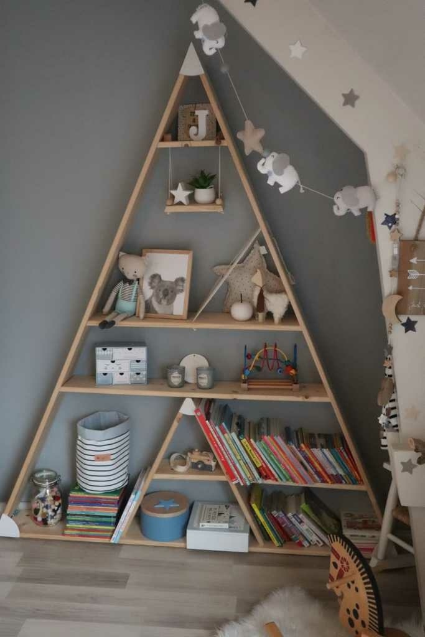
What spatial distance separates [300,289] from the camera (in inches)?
102

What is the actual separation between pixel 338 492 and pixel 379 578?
39 cm

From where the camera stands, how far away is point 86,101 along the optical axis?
2572 millimetres

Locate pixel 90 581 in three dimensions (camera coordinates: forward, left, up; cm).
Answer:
(240, 44, -94)

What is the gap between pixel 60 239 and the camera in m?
2.67

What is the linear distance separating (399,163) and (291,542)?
1505mm

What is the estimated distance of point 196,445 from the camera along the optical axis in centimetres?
278

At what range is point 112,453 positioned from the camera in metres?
2.62

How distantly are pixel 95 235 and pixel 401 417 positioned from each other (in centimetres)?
135

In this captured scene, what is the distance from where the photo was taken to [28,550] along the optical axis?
2.60m

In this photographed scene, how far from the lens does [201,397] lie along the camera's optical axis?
259 cm

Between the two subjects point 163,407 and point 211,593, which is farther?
point 163,407

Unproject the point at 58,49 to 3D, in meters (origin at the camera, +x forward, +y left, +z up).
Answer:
(2.54, 0.58, 1.02)

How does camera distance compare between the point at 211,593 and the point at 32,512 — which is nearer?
the point at 211,593

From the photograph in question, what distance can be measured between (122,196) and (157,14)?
2.23 ft

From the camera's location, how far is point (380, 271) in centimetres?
207

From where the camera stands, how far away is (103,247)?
2650 millimetres

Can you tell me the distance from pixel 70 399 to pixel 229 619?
110 centimetres

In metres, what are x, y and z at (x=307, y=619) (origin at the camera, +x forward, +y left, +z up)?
(2.12, -0.30, -0.95)

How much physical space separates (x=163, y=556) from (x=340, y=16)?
1.95 meters
